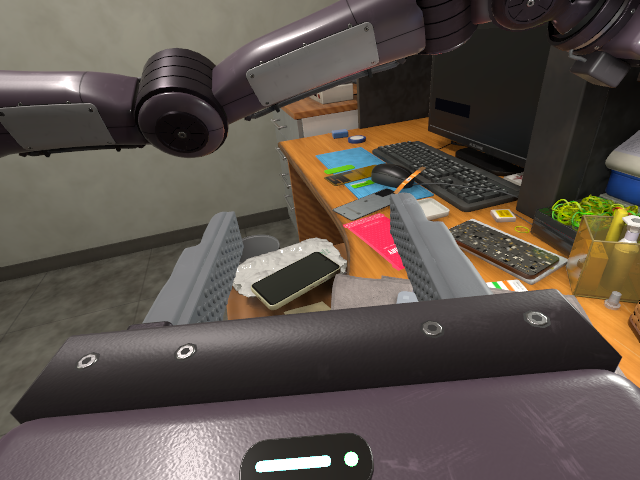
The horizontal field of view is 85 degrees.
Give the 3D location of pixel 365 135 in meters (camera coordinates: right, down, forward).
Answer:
(0.160, -0.367, 1.226)

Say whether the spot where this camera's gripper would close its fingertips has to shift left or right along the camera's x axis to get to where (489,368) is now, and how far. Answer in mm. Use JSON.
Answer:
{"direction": "right", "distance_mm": 32}

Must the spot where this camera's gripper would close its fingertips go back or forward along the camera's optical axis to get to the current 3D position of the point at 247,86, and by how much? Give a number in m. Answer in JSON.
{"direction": "forward", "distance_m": 0.192}

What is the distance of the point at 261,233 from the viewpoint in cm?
226.8

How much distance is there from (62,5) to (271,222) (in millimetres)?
1495

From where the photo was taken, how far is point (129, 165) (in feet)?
6.475

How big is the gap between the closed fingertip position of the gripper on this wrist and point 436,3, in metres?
0.270

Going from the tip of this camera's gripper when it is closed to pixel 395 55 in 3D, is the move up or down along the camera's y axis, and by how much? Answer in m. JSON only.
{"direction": "up", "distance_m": 0.177}

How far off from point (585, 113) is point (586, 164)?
91 millimetres

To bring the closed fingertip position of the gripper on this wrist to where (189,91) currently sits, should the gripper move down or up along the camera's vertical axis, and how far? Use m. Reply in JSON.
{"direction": "up", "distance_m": 0.137}

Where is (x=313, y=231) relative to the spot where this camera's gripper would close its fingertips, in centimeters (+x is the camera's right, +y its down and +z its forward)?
(-2.4, -2.7, 128.5)

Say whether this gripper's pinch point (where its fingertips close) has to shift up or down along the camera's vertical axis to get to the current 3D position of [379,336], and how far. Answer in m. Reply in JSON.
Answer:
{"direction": "down", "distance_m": 0.028}

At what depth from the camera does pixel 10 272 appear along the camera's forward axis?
205.5 cm

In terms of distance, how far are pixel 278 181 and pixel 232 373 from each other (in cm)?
225.5

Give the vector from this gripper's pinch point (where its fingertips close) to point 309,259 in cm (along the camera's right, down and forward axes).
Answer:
(-1.8, 4.7, 51.4)

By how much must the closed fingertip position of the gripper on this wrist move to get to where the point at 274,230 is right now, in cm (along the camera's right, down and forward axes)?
(-29.6, -5.4, 212.2)

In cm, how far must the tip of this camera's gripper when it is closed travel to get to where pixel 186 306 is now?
7.5

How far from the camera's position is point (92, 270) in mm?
2077

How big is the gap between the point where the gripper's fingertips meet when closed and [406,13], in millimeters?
263

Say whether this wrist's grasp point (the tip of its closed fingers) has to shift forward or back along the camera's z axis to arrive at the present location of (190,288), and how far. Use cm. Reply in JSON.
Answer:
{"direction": "back", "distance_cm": 5.3}
